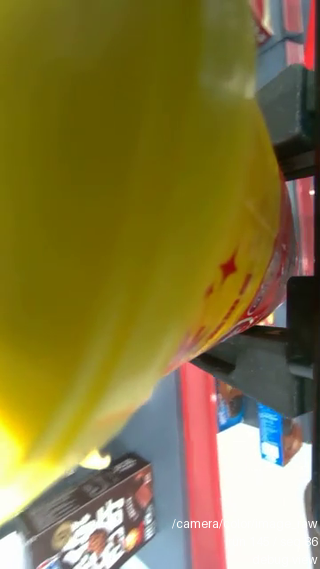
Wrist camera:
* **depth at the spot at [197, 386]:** 0.328 m
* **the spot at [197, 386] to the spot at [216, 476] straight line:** 0.110 m
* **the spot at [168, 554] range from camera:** 0.334 m
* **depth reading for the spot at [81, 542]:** 0.277 m
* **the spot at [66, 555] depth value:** 0.264 m
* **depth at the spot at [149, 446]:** 0.357 m
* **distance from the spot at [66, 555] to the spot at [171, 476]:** 0.122 m
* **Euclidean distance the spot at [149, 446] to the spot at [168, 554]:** 0.116 m
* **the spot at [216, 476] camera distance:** 0.335 m
